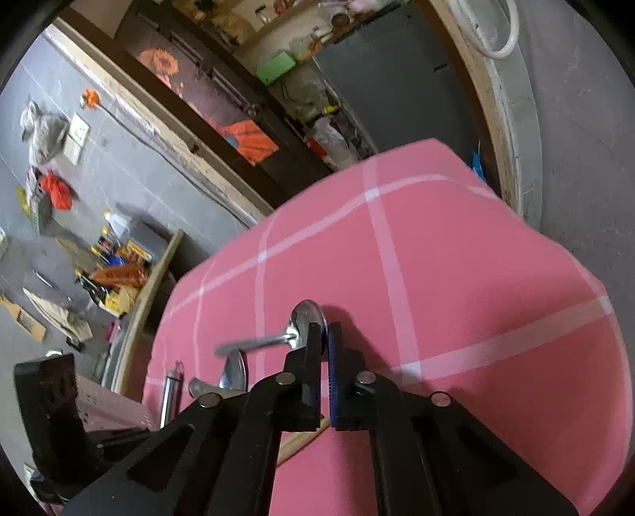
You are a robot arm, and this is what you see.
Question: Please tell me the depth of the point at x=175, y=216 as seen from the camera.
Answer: 63.0 centimeters

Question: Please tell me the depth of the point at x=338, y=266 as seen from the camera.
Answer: 11.7 centimeters

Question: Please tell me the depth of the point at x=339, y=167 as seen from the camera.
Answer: 138.5 centimeters

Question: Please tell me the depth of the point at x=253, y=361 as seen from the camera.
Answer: 13.3 centimeters

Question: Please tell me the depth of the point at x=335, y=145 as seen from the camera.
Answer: 128.4 centimeters

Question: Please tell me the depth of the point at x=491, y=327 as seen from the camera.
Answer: 6.9 centimeters

